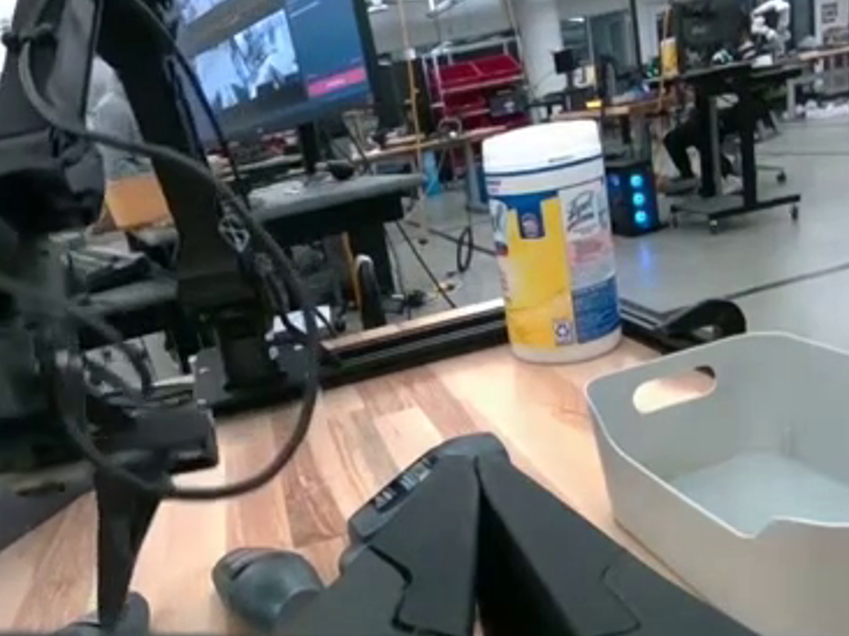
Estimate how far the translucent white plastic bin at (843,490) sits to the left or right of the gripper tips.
For the fingers to line up with the translucent white plastic bin, the hand should shift 239 mm to the right.
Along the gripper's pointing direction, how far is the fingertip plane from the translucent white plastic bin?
The remaining forward travel before the fingers are even with the translucent white plastic bin is 274 mm.
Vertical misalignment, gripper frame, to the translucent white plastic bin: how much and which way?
Measured in the wrist cam image, the translucent white plastic bin's vertical distance from the end effector's aim line is 164 mm down.
